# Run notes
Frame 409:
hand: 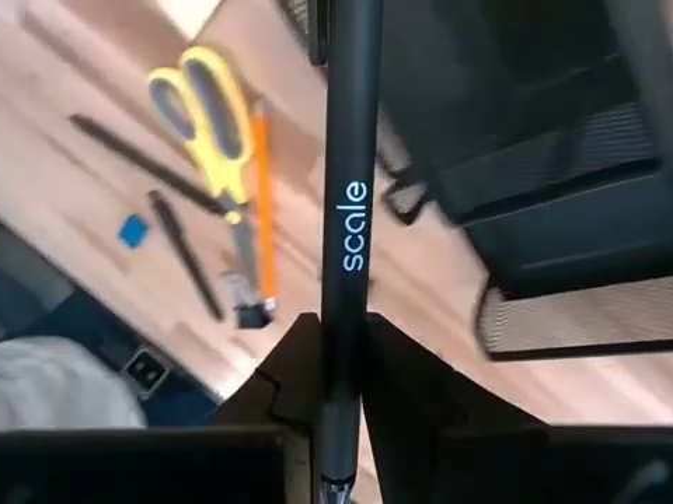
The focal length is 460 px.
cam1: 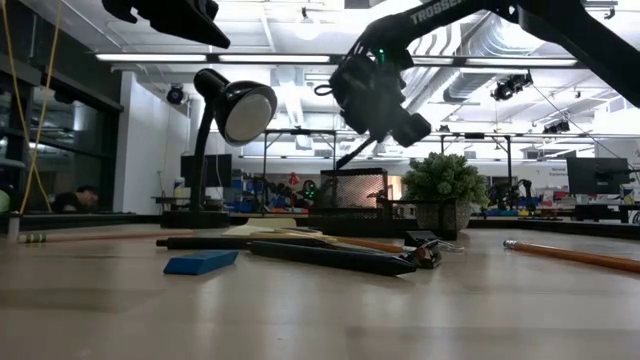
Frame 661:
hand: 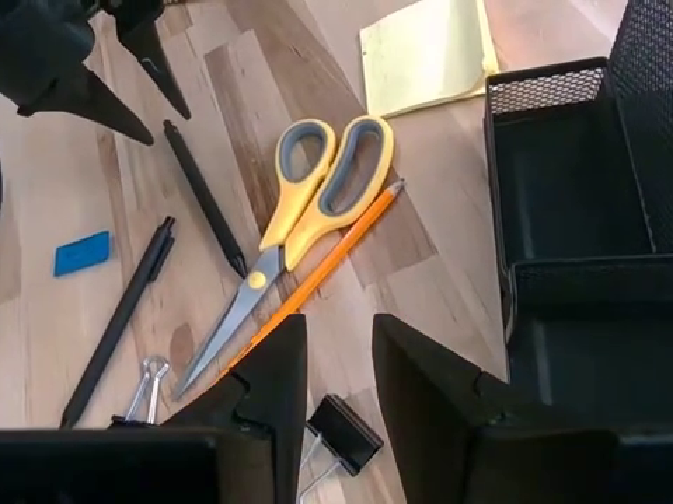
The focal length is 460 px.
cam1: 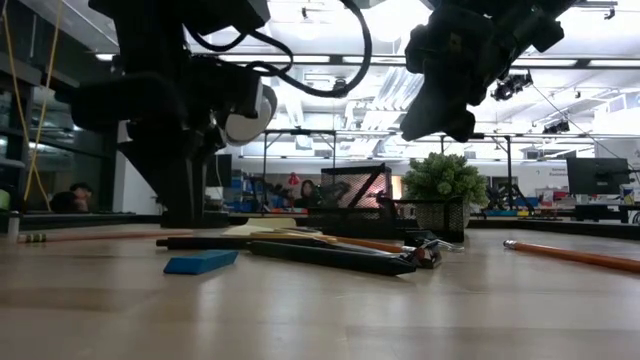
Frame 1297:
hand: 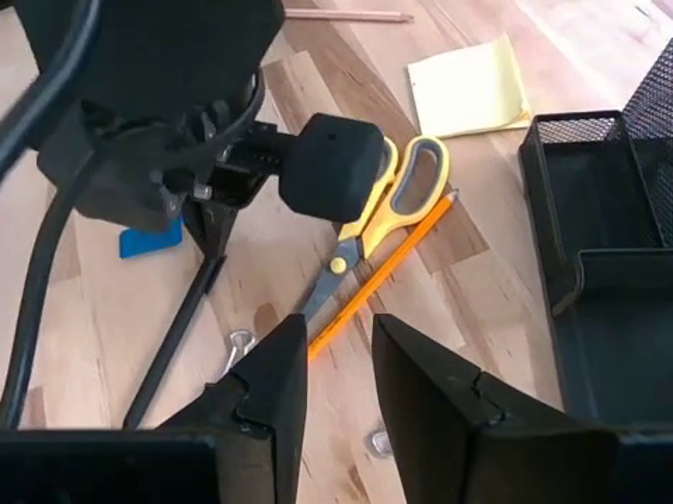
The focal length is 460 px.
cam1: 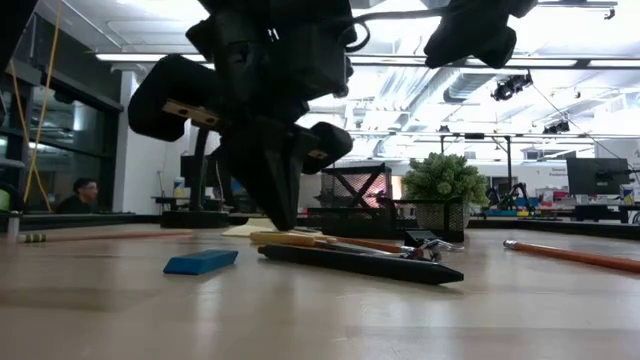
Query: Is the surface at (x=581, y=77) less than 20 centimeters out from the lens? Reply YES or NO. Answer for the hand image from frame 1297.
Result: NO.
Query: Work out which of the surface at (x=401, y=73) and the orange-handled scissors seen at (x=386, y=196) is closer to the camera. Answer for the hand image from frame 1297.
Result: The orange-handled scissors seen at (x=386, y=196).
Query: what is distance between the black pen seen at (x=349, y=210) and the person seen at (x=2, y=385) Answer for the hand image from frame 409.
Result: 83.8 centimeters.
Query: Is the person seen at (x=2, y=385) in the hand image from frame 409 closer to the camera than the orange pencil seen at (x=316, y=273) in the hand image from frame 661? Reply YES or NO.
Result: NO.
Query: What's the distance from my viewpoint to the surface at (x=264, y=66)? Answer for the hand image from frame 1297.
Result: 38.5 centimeters.
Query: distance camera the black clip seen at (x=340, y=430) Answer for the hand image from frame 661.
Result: 20.9 centimeters.
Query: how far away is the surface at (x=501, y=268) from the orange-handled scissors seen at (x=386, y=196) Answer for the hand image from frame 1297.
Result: 8.6 centimeters.
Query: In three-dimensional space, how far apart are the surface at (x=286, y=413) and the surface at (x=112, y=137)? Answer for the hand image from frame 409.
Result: 33.8 centimeters.
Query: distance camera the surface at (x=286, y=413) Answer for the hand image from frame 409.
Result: 6.1 centimeters.
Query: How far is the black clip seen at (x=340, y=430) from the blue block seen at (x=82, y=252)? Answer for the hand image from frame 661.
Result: 21.2 centimeters.
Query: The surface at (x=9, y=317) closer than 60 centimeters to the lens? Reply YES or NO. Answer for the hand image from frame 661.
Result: YES.
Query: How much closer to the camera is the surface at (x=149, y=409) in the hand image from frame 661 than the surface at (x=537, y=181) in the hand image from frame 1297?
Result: 5.1 centimeters.
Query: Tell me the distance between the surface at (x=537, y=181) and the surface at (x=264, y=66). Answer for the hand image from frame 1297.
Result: 23.8 centimeters.
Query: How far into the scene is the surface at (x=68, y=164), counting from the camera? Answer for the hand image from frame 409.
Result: 38.6 centimeters.
